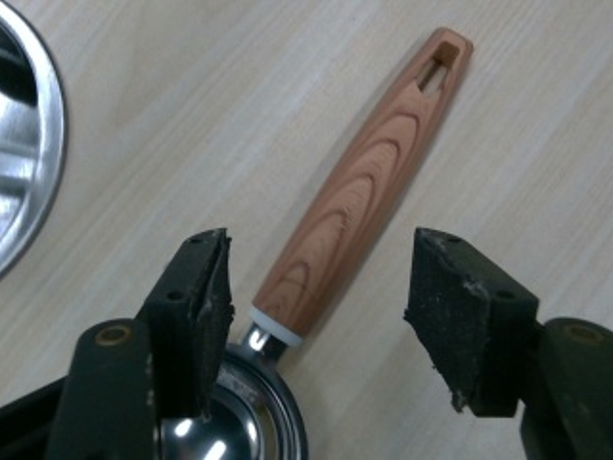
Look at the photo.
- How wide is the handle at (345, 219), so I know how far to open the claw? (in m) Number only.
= 0.024
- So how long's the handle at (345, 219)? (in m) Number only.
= 0.123
